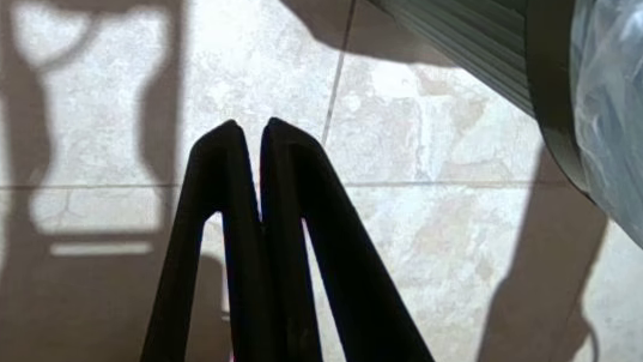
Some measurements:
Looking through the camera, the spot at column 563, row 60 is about 26.8 centimeters away.
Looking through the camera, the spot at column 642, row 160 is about 28.4 centimeters away.
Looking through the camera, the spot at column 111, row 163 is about 53.3 centimeters away.
